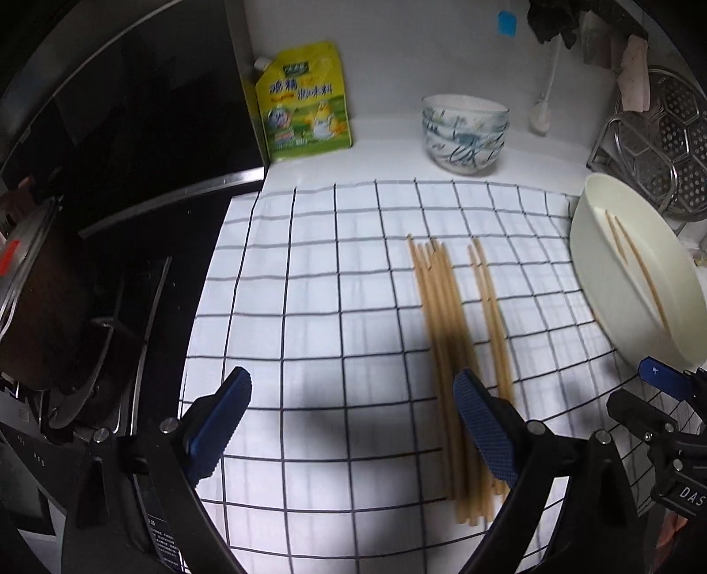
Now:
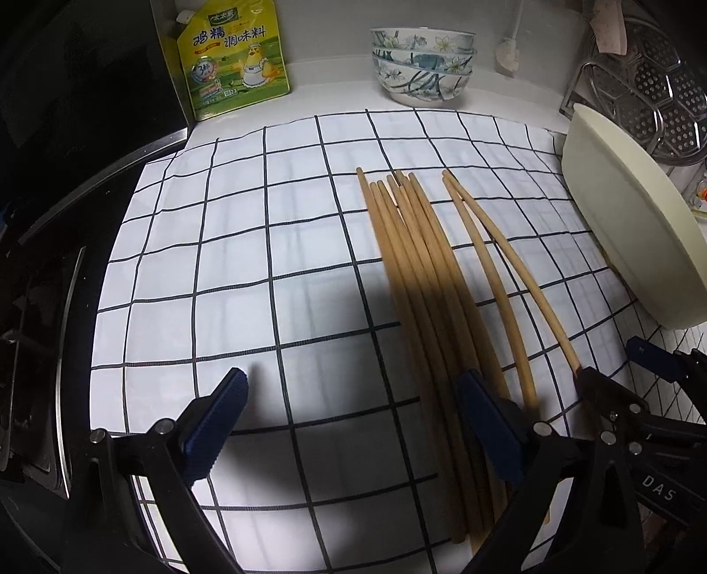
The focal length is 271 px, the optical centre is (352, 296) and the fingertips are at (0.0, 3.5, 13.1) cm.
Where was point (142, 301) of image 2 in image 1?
[240, 314]
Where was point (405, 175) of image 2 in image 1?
[439, 243]
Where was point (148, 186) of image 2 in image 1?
[236, 220]
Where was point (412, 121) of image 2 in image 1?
[449, 192]
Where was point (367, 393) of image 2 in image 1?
[398, 394]
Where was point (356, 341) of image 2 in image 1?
[394, 359]
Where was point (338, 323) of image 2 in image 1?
[383, 347]
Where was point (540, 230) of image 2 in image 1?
[536, 290]
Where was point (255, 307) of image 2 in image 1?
[328, 330]
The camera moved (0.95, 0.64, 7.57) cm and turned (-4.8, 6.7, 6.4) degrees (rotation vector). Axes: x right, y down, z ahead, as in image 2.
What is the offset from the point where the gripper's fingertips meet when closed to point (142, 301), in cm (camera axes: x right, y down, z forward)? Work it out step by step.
Match in image 1: (240, 314)
Lens distortion: too large to triangulate
Depth by eye: about 12.8 cm
Right of the camera: about -12.8 cm
Down from the camera: about 0.3 cm
Offset = (right, down, depth) - fingertips = (-12.8, 0.3, 12.8) - (0.0, 3.5, 13.1) = (-12.8, -3.2, -0.3) cm
Is that point where the fingertips would close? no
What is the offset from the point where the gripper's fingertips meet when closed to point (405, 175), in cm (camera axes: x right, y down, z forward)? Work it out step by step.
Match in image 1: (439, 243)
Lens distortion: too large to triangulate
Depth by eye: about 18.5 cm
Right of the camera: about 3.9 cm
Down from the camera: about -9.0 cm
Offset = (right, down, depth) - fingertips = (3.9, -9.0, 18.5) - (0.0, 3.5, 13.1) = (3.9, -12.5, 5.4) cm
Is that point where the fingertips would close? no
